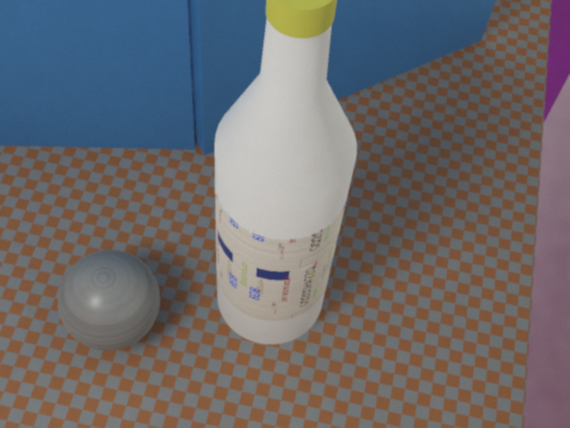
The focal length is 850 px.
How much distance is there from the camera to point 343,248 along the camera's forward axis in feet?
2.091

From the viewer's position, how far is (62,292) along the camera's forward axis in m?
0.548

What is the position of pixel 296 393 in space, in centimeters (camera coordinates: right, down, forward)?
(0.8, 12.1, 57.7)

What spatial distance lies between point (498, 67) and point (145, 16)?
1.097 ft

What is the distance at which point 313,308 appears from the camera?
0.573 m

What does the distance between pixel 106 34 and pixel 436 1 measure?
261mm

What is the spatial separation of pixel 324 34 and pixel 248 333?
0.896ft

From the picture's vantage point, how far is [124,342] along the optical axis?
55.2 centimetres

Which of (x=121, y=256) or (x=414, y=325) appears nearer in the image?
(x=121, y=256)

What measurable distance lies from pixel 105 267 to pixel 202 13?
6.78 inches

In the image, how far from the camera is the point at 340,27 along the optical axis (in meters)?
0.626

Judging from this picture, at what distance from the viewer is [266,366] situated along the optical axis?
586 mm

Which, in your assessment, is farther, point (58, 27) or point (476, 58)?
point (476, 58)

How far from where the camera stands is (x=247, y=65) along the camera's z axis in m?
0.604

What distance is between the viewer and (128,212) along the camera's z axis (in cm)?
64.2

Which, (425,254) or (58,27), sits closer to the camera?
(58,27)

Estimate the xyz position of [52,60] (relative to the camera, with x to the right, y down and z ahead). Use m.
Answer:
(-0.159, -0.105, 0.582)

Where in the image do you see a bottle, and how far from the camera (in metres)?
(282, 180), 0.427 metres
